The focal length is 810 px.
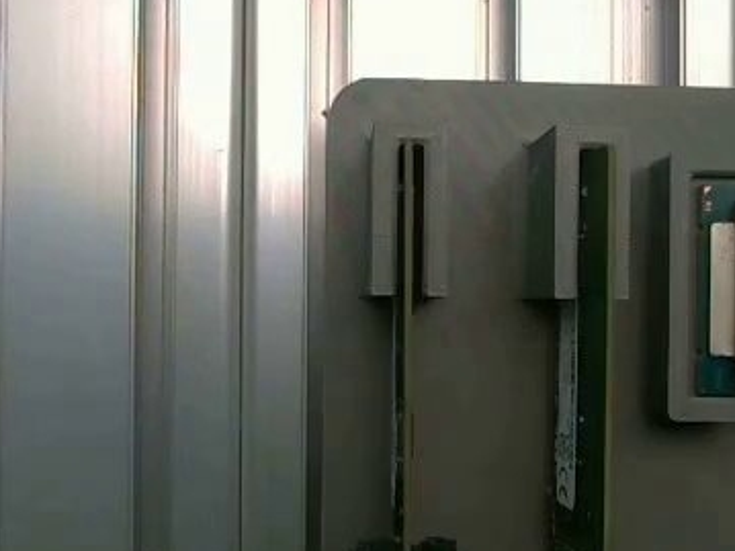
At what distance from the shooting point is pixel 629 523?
18.1 centimetres

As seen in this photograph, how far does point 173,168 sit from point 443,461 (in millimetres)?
92

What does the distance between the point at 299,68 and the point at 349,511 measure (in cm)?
10.3

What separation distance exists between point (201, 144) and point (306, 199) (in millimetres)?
28

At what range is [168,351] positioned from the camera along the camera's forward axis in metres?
0.187

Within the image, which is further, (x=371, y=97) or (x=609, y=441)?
(x=371, y=97)

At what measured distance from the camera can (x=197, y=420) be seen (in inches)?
7.32

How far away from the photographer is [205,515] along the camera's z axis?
0.185m

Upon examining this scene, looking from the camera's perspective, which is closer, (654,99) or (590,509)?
(590,509)

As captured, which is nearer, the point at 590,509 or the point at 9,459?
the point at 590,509

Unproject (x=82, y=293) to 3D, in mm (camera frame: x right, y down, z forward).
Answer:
(-66, 4, 186)

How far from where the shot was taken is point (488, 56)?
19.4 cm

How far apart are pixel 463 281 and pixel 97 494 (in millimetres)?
97

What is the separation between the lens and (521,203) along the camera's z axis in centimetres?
18.3

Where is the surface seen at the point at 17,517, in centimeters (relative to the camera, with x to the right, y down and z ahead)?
(-8.1, 5.6, 18.3)

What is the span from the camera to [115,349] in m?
0.186

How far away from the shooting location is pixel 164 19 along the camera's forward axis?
0.631 ft

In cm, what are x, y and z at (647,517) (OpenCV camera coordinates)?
(6.3, 5.5, 18.1)

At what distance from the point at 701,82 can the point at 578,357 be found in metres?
0.077

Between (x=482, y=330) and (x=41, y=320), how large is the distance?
101 millimetres

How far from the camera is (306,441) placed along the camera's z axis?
0.186m
